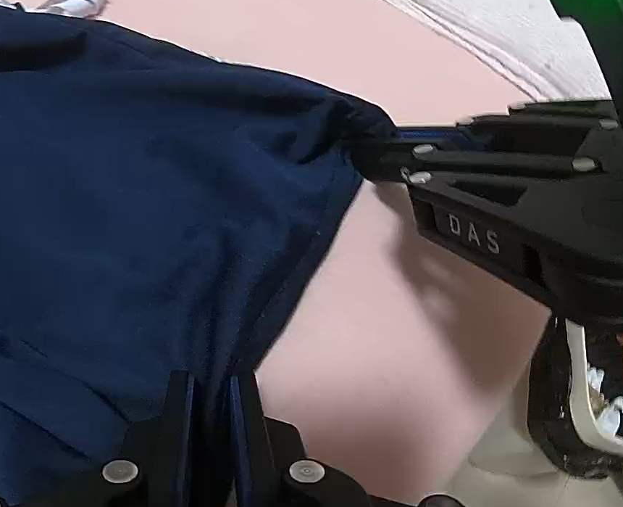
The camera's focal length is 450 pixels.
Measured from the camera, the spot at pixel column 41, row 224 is 0.148 meters away.
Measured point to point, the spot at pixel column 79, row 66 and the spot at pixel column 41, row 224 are 0.098 meters apart.
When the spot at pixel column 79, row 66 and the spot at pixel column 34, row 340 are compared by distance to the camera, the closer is the spot at pixel column 34, row 340.
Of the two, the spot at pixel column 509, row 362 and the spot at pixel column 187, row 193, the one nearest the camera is the spot at pixel column 187, row 193.
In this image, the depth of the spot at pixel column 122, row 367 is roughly 0.131 meters.
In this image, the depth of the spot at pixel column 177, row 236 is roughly 0.157 meters.
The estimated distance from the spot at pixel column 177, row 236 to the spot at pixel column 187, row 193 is 0.021 meters.
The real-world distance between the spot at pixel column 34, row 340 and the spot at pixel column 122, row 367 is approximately 0.033 meters.
